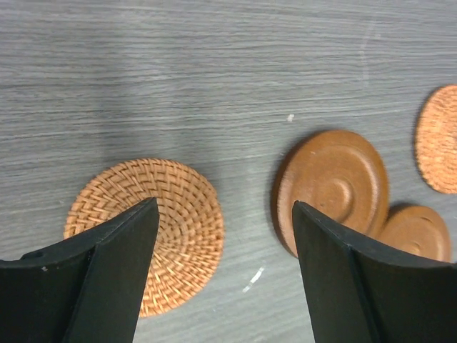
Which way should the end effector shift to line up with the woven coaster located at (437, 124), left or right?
Hmm, right.
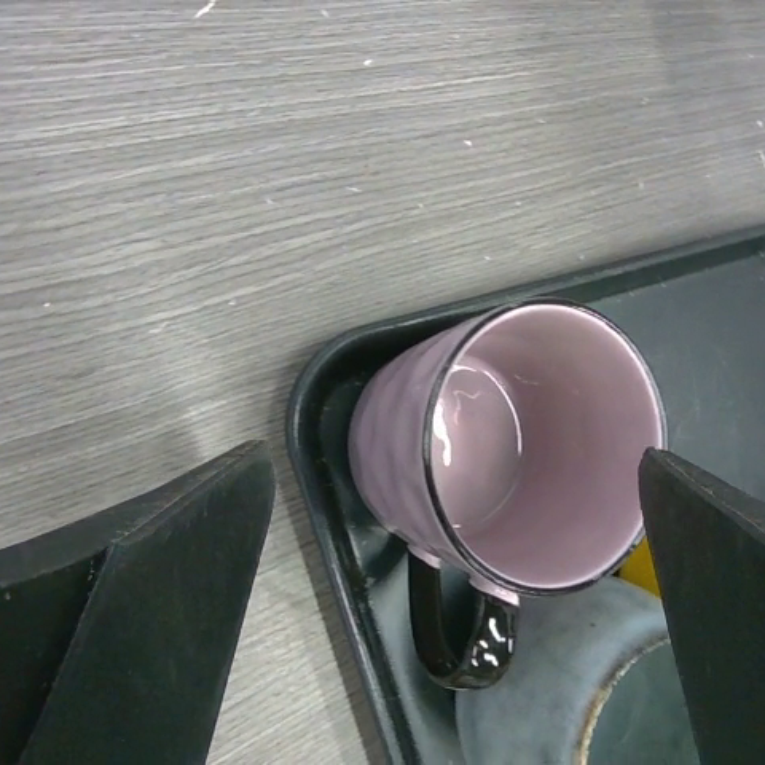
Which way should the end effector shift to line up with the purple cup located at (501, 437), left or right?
Hmm, right.
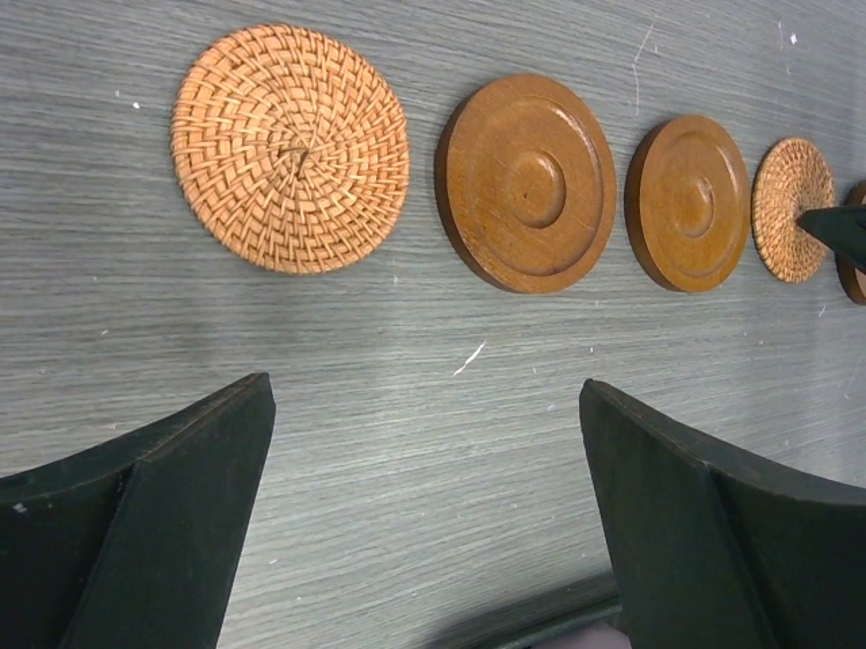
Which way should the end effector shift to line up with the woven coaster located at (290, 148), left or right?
Hmm, left.
